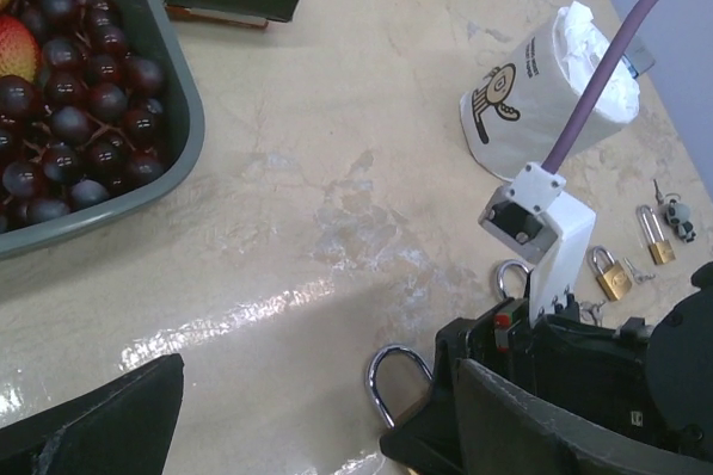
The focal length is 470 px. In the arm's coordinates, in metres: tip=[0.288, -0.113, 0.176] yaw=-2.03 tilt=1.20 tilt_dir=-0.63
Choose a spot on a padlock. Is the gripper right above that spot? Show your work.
Padlock: at (612, 275)
Spot straight below the gripper: (221, 407)
Error right in the image ≈ 0.393 m
Error up in the image ≈ 0.146 m
Image right, in the arm's axes = (cos(yaw), sin(yaw)) = (cos(-2.03), sin(-2.03)) = (-0.443, -0.896)
Image up, in the arm's axes = (-sin(yaw), cos(yaw)) = (0.896, -0.443)
Move = error right × image right + error up × image up = 0.393 × (-0.443, -0.896) + 0.146 × (0.896, -0.443) = (-0.043, -0.417) m
Target = tip + move = (0.288, -0.113) + (-0.043, -0.417) = (0.245, -0.530) m
Length of the move = √((-0.043)² + (-0.417)²) = 0.419 m
Lined up (within 0.02 m)? 0.419 ≥ 0.02, so no
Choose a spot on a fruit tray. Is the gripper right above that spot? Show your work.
Fruit tray: at (149, 32)
Spot straight below the gripper: (221, 407)
Error right in the image ≈ -0.071 m
Error up in the image ≈ 0.211 m
Image right, in the arm's axes = (cos(yaw), sin(yaw)) = (cos(-2.03), sin(-2.03)) = (-0.443, -0.896)
Image up, in the arm's axes = (-sin(yaw), cos(yaw)) = (0.896, -0.443)
Move = error right × image right + error up × image up = -0.071 × (-0.443, -0.896) + 0.211 × (0.896, -0.443) = (0.221, -0.030) m
Target = tip + move = (0.288, -0.113) + (0.221, -0.030) = (0.509, -0.143) m
Length of the move = √(0.221² + (-0.030)²) = 0.223 m
Lined up (within 0.02 m)? 0.223 ≥ 0.02, so no
